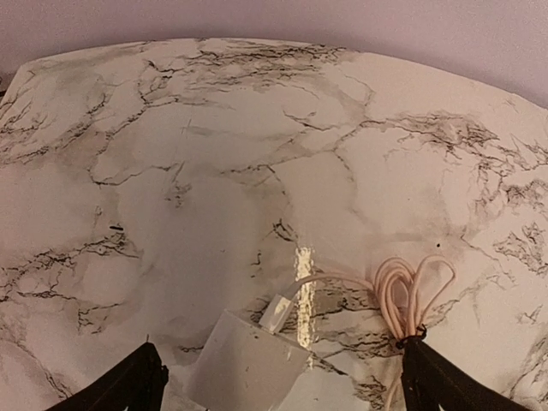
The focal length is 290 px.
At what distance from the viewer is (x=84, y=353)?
0.119 m

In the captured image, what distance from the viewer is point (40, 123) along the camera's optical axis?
0.158 meters

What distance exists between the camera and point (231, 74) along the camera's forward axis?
0.181 metres

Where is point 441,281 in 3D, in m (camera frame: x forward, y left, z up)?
(0.151, -0.096, -0.042)

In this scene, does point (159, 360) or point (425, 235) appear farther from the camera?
point (425, 235)

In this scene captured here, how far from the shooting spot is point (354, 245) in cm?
15.3

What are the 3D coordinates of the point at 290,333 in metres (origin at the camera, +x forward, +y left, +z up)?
(0.136, -0.006, -0.061)

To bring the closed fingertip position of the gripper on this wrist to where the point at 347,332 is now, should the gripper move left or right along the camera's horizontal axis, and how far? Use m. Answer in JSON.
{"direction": "right", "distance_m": 0.034}

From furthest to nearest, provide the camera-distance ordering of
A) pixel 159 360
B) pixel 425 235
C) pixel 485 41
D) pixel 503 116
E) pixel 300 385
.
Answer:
pixel 503 116 → pixel 485 41 → pixel 425 235 → pixel 300 385 → pixel 159 360

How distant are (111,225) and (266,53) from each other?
0.157 metres

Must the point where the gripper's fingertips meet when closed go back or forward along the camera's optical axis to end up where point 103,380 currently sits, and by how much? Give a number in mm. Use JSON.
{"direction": "back", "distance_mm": 30}

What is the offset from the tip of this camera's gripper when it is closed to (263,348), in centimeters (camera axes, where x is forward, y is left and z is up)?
(1.5, 0.8, -0.3)

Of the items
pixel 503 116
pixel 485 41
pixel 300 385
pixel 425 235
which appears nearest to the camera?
pixel 300 385

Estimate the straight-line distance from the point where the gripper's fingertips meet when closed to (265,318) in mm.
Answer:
40

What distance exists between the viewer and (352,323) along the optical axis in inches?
5.50

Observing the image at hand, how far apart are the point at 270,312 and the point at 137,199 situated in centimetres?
9.4

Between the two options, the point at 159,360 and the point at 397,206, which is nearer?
the point at 159,360

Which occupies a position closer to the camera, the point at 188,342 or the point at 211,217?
the point at 188,342

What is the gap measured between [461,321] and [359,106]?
6.07 inches

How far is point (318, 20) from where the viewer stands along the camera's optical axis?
189 millimetres

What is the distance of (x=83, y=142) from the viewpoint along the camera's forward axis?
156 mm

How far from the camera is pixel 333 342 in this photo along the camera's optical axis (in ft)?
0.445

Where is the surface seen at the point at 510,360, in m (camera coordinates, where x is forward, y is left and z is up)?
(0.137, -0.160, -0.104)

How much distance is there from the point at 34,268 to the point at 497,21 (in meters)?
0.385

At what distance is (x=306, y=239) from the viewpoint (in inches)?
5.95

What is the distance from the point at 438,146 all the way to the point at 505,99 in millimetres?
134

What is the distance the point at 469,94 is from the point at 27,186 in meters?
0.354
